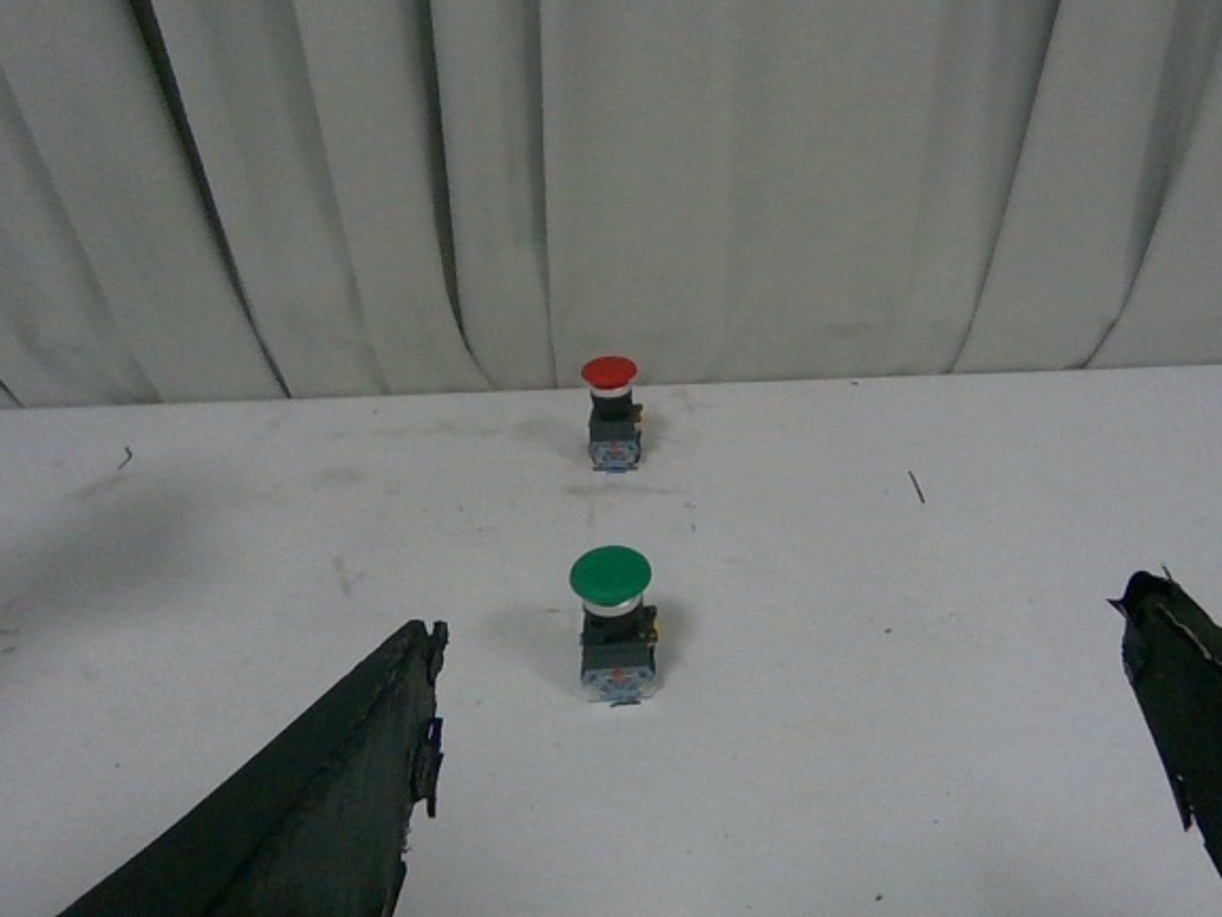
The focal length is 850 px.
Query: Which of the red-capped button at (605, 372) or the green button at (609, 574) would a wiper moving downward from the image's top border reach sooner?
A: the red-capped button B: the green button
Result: A
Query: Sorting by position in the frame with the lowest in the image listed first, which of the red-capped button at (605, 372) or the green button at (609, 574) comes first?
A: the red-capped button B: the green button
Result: B
